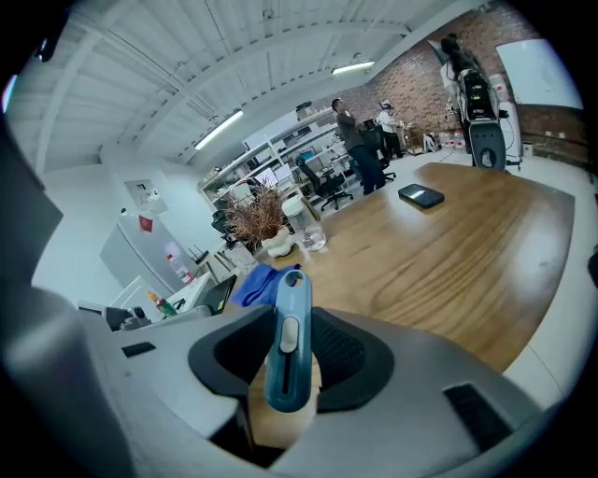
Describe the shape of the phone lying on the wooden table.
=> It is a flat rectangle with rounded corners.
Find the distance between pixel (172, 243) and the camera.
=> ~1.24 m.
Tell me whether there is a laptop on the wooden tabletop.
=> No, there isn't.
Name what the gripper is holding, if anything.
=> A blue utility knife
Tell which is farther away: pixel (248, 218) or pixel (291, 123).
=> Pixel (291, 123).
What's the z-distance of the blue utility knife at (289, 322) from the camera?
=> ~0.10 m.
